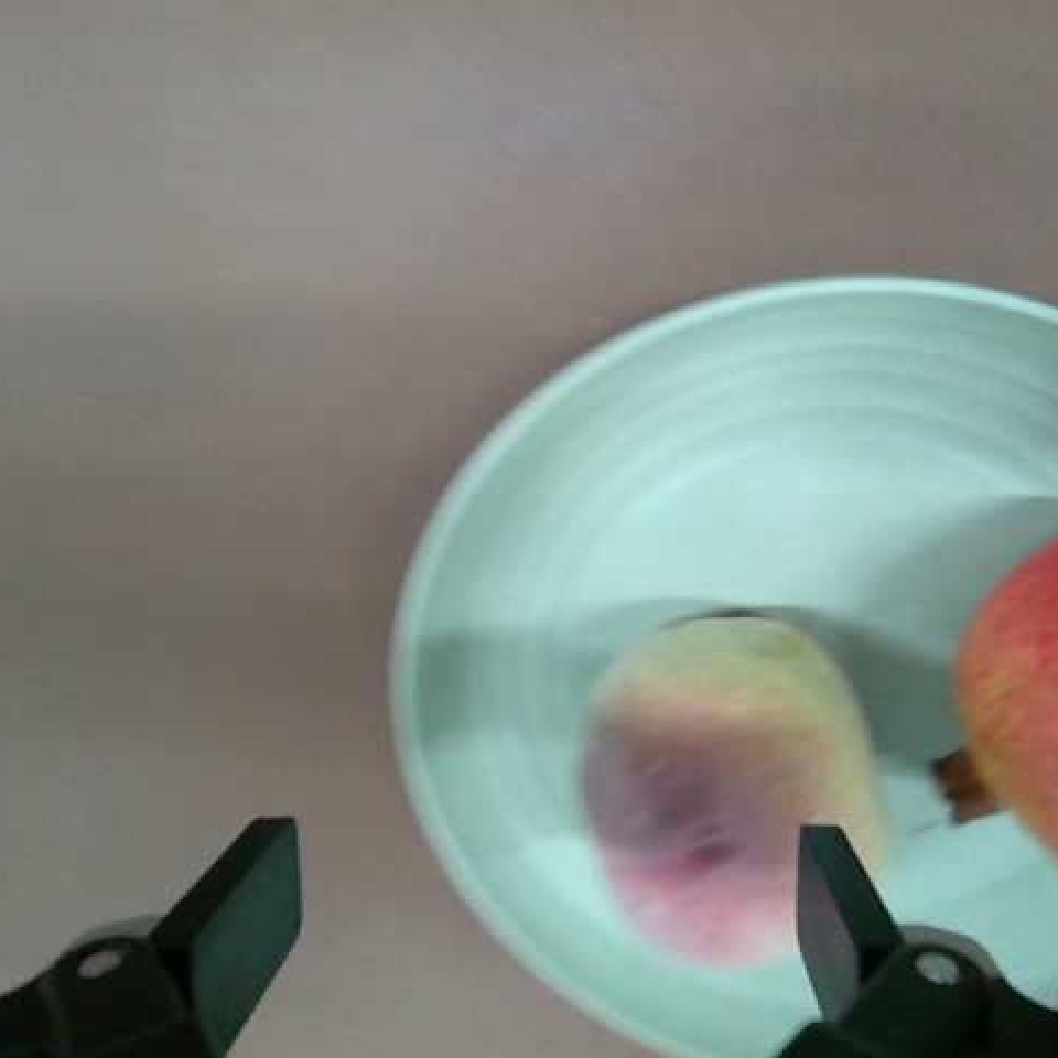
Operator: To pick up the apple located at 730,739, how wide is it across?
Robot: 66mm
